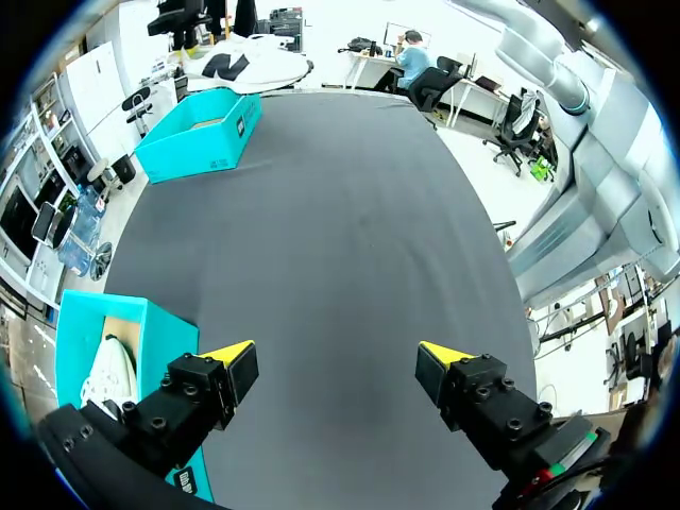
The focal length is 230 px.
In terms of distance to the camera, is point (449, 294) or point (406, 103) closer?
point (449, 294)

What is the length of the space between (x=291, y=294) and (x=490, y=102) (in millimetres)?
4497

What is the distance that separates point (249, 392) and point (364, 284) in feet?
0.850

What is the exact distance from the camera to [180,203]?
0.437 m

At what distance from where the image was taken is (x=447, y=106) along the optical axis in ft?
8.796

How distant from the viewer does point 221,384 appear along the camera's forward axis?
66mm

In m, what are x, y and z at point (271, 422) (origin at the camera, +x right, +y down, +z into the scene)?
(-0.098, 0.237, 0.256)

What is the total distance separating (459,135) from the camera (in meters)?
2.297

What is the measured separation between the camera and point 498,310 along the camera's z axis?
367mm

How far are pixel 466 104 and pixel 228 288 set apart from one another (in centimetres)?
428.1

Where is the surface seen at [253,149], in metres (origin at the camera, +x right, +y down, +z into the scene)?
(-0.240, -0.315, 0.547)

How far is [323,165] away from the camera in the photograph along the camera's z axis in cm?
52.2

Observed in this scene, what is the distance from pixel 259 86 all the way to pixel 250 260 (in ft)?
1.084

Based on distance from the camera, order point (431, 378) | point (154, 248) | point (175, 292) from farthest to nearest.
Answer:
point (154, 248) → point (175, 292) → point (431, 378)

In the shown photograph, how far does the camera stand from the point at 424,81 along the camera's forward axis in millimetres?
1557

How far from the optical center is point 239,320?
32.8 centimetres

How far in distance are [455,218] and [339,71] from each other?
9.787 ft

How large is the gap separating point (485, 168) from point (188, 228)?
2688 mm

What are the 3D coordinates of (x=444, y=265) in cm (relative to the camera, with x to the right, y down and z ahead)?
(20.9, 0.9, 40.8)

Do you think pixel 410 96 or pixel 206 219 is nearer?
pixel 206 219

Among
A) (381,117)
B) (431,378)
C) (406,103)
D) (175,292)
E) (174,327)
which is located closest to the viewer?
(431,378)

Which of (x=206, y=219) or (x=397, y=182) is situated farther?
(x=397, y=182)

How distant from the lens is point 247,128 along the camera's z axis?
1.777 ft
